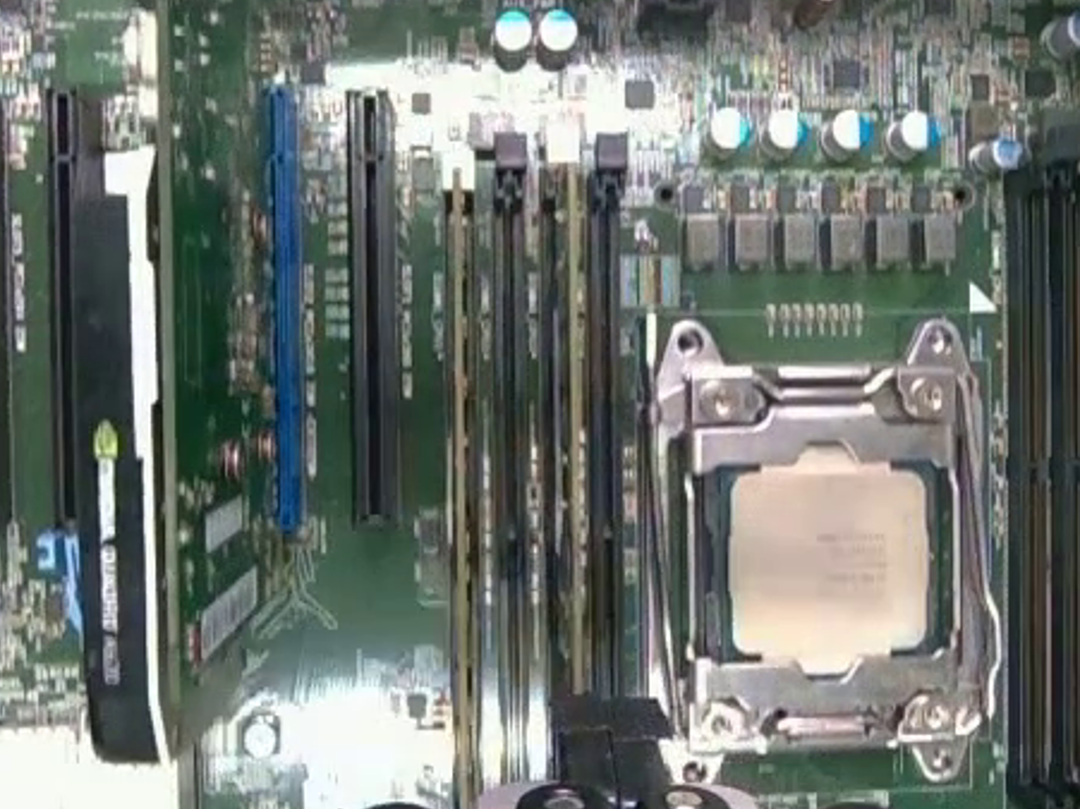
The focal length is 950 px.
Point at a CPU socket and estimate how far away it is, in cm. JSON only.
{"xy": [832, 606], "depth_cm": 20.2}
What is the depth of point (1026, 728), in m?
0.209
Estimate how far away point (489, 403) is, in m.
0.203
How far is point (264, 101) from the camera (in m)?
0.188
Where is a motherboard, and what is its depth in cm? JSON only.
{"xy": [360, 331], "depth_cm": 19.9}
